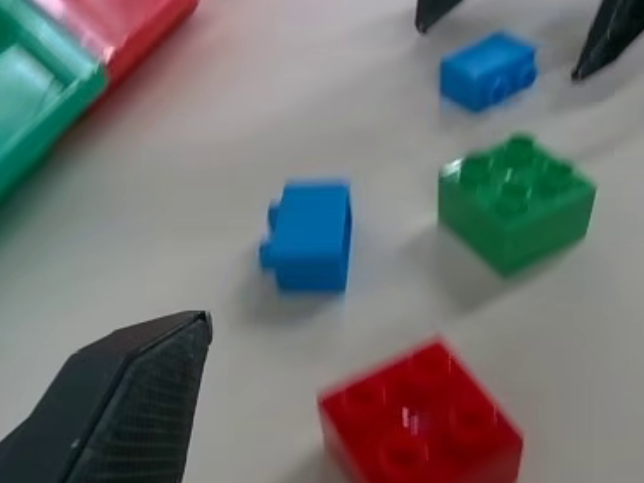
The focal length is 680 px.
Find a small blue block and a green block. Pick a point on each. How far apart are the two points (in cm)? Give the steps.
Small blue block: pixel (494, 69), depth ~ 25.1 cm
Green block: pixel (515, 200), depth ~ 19.1 cm
Offset across the image ~ 5.7 cm
Depth offset = 25.1 - 19.1 = 6.0 cm
Total distance = sqrt(offset across the image**2 + depth offset**2) = sqrt(5.7**2 + 6.0**2) = 8.3 cm
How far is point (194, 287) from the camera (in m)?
0.198
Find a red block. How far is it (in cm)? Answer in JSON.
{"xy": [422, 440], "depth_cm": 13.7}
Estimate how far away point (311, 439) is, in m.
0.163
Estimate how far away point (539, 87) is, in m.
0.262
